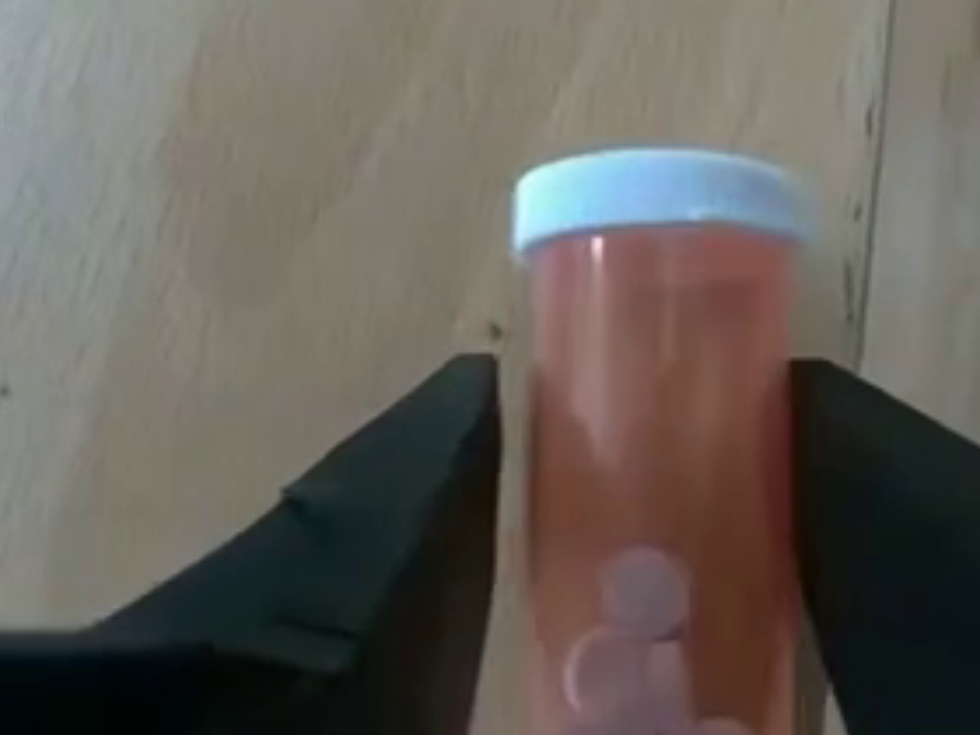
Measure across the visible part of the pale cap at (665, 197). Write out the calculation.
Actual span: about 2.5 cm
Opposite edges: (514, 203), (808, 192)
Span in the image = sqrt((808 - 514)^2 + (203 - 192)^2) = 294 px
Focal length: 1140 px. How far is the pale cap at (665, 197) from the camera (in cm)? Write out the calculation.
Depth = focal length * actual span / span in the image = 1140 * 2.5 / 294 = 9.7 cm
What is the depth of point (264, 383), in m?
0.122
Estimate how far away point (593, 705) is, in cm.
8.8
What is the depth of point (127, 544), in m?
0.119
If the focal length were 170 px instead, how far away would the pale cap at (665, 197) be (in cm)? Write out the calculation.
Depth = focal length * actual span / span in the image = 170 * 2.5 / 294 = 1.4 cm
